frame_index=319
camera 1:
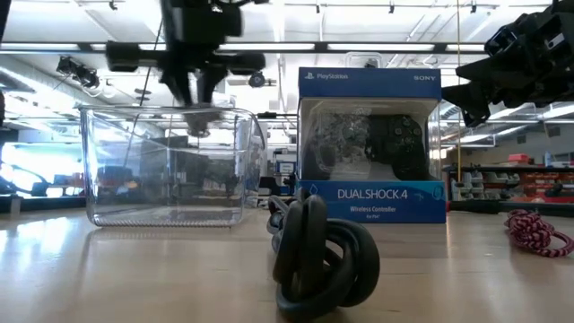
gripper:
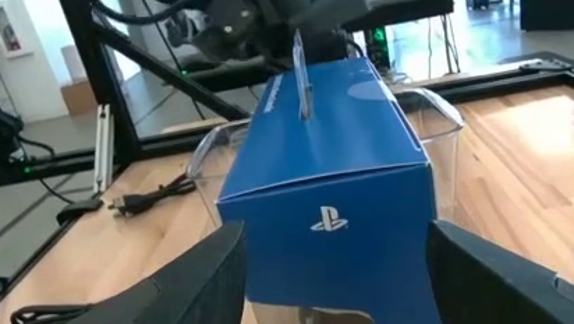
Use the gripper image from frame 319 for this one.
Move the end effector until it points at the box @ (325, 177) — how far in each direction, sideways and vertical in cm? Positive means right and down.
[-0.4, -0.5]

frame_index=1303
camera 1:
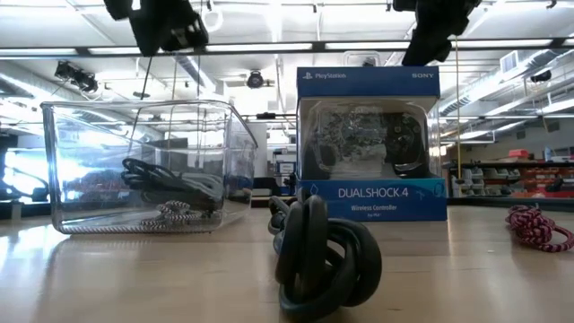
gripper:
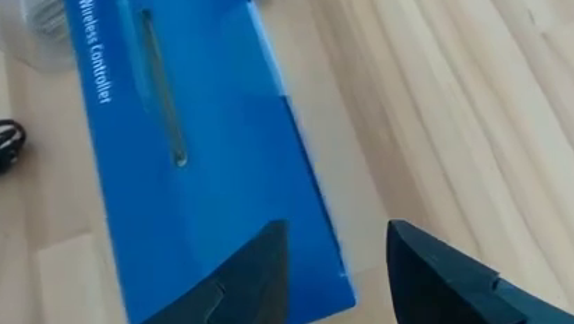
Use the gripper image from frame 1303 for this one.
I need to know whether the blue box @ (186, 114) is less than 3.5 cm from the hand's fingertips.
No.

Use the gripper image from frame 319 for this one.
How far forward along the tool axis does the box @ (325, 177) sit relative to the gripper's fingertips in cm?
2.4

